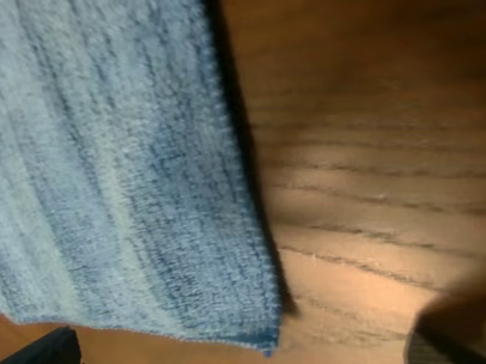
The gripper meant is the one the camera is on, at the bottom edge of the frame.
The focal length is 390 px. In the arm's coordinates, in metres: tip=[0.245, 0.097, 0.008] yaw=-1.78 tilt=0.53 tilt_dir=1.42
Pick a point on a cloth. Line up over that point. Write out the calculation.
Cloth: pixel (49, 150)
Spot straight below the gripper: (279, 304)
Error right in the image ≈ -0.096 m
Error up in the image ≈ 0.031 m
Image right, in the arm's axes = (cos(yaw), sin(yaw)) = (cos(-1.78), sin(-1.78)) = (-0.208, -0.978)
Image up, in the arm's axes = (-sin(yaw), cos(yaw)) = (0.978, -0.208)
Move = error right × image right + error up × image up = -0.096 × (-0.208, -0.978) + 0.031 × (0.978, -0.208) = (0.050, 0.087) m
New position = tip + move = (0.245, 0.097) + (0.050, 0.087) = (0.295, 0.184) m
Distance to move = √(0.050² + 0.087²) = 0.100 m
Lined up to begin with (within 0.02 m)? 0.100 ≥ 0.02, so no
